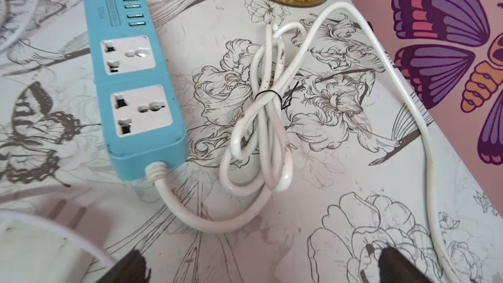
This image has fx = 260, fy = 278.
Looking at this photo, what's the depth of the charger at [1, 282]?
121 mm.
Find the gripper displacement, left-right and up-down in the camera view, that aligns it with the blue power strip at [136, 83].
Left 91 mm, up 25 mm.
L/R offset to the charger at [1, 282] from the tips?
Left 124 mm.
Give me the range from the camera to the blue power strip at [136, 83].
185 mm.
From the hand camera, give the charger at [1, 282]'s vertical offset from the gripper centerline.
Down 32 mm.
